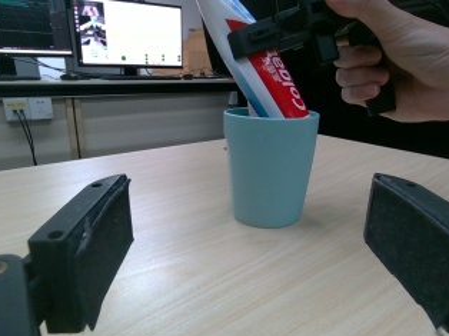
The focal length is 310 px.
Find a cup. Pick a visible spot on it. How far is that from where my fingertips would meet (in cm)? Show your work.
Where the fingertips would meet: at (243, 192), depth ≈ 11.4 cm
Cup: at (270, 143), depth ≈ 25.1 cm
Ahead = object depth - fingertip depth = 25.1 - 11.4 = 13.7 cm
Right of the fingertips ≈ 3.4 cm
Down from the fingertips ≈ -3.0 cm
Straight-line distance = √(ahead² + right² + down²) = √(13.7² + 3.4² + (-3.0)²) = 14.4 cm
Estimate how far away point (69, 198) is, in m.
0.345
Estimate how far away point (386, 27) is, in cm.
21.5
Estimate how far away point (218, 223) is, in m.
0.292
